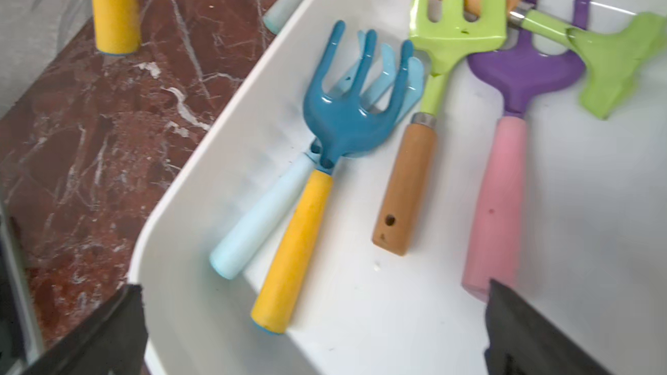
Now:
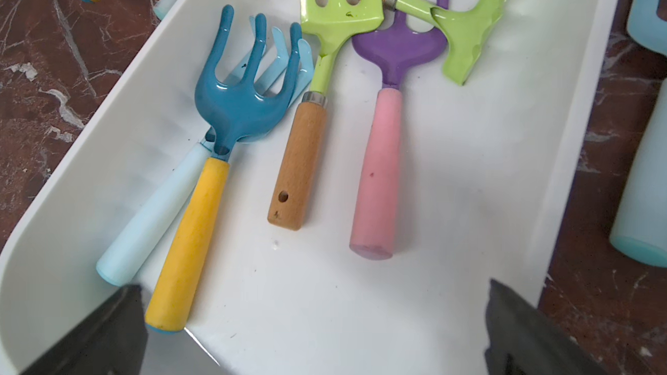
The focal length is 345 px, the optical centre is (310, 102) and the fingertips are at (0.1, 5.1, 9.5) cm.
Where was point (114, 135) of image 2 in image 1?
[231, 140]
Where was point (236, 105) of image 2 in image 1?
[340, 118]
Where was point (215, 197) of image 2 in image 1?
[319, 209]
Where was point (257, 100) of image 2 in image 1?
[362, 115]
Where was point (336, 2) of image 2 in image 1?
[451, 18]
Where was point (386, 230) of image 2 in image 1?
[506, 274]
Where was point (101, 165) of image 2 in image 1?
[219, 166]
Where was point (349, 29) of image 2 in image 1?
[464, 47]
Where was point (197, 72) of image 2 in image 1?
[305, 84]
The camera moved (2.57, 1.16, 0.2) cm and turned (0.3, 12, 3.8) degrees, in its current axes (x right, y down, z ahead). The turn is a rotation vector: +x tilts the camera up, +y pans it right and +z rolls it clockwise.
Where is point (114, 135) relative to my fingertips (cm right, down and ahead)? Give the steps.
Match in image 1: (231, 140)
Lens distortion: small
Without the rotation = (231, 140) rotated by (-0.3, -12, -3.8) degrees = (153, 153)
Shift in x = 153 − 114 = 39 px
Pixels from centre = 153 − 310 = -157 px
Depth = (focal length × move right − pixels from centre × move ahead) / shift = (345 × 2.57 − (-157) × 0.2) / 39 = (886.65 − (-31.4)) / 39 = 918.05 / 39 = 23.5 cm
Right of the camera ≈ -13.4 cm
Down from the camera ≈ 2.1 cm
From the fingertips = (right, down, depth) − fingertips = (-13.4, 2.1, 23.5) − (0.1, 5.1, 9.5) = (-13.5, -3.0, 14.0) cm
If I closed now, would that point be between the fingertips? no
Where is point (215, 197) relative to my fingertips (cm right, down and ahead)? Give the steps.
Match in image 1: (319, 209)
Lens distortion: small
Without the rotation = (319, 209) rotated by (-0.3, -12, -3.8) degrees = (253, 214)
Shift in x = 253 − 215 = 38 px
Pixels from centre = 253 − 310 = -57 px
Depth = (focal length × move right − pixels from centre × move ahead) / shift = (345 × 2.57 − (-57) × 0.2) / 38 = (886.65 − (-11.4)) / 38 = 898.05 / 38 = 23.6 cm
Right of the camera ≈ -6.5 cm
Down from the camera ≈ 6.1 cm
From the fingertips = (right, down, depth) − fingertips = (-6.5, 6.1, 23.6) − (0.1, 5.1, 9.5) = (-6.6, 1.0, 14.1) cm
If I closed now, would that point be between the fingertips? no
